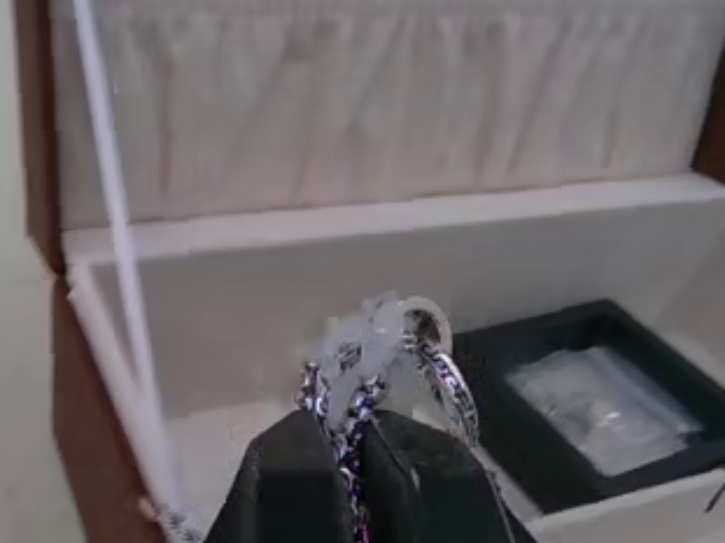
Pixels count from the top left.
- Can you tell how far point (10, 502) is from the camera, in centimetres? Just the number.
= 21.6
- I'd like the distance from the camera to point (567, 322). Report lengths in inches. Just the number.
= 11.2
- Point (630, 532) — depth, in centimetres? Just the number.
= 22.2
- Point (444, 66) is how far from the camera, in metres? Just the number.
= 0.261
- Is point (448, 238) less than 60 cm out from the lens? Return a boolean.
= true
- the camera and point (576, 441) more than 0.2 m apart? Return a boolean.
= true
